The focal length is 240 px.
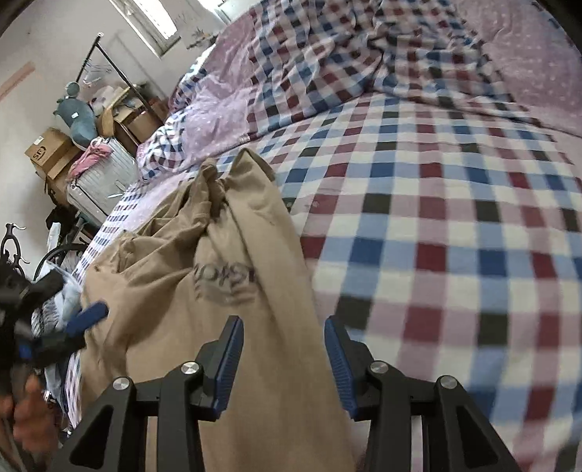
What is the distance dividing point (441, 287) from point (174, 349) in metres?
0.205

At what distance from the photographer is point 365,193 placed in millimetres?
213

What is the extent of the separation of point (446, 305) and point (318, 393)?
0.097 metres

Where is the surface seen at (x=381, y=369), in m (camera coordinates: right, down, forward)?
(0.033, 0.047, 0.072)

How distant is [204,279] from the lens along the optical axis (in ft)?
0.620

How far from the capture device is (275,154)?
35.0cm

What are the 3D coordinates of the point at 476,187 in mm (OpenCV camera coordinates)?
(166, -48, 166)

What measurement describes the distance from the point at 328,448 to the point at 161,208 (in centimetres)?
46.5

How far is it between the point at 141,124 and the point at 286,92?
3.867 feet

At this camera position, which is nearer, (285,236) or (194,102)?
(285,236)

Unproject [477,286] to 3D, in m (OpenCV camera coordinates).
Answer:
(0.125, 0.029, 0.122)

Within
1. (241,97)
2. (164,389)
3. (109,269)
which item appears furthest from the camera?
(241,97)

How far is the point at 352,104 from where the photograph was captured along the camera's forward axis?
0.366 meters

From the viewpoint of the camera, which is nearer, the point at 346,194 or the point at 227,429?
the point at 227,429

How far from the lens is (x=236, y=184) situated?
28.7 centimetres

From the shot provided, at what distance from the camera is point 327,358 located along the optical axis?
0.129 meters

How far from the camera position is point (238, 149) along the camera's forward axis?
45.1cm

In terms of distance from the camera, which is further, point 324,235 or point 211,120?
point 211,120

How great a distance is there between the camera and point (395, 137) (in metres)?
0.257

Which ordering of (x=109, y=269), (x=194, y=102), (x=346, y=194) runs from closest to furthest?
1. (x=346, y=194)
2. (x=109, y=269)
3. (x=194, y=102)

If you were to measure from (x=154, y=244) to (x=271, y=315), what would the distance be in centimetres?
26.4

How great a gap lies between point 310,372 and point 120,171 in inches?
56.64

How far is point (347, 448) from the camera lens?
3.42 inches
